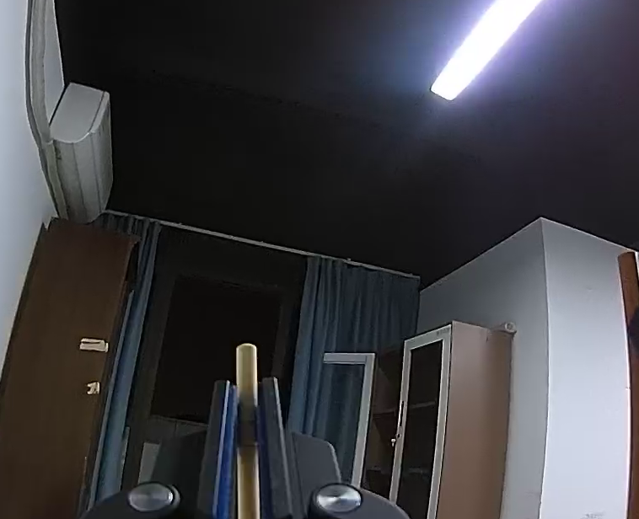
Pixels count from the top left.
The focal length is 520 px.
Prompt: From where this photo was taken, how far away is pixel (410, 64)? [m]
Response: Approximately 2.066 m

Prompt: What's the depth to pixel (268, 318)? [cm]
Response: Approximately 338.5 cm

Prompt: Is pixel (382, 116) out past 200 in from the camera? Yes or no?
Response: No

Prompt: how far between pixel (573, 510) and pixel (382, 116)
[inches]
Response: Approximately 80.4 in

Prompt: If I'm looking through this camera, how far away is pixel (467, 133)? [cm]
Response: Approximately 238.8 cm

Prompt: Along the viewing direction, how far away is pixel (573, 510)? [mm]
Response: Approximately 1955 mm

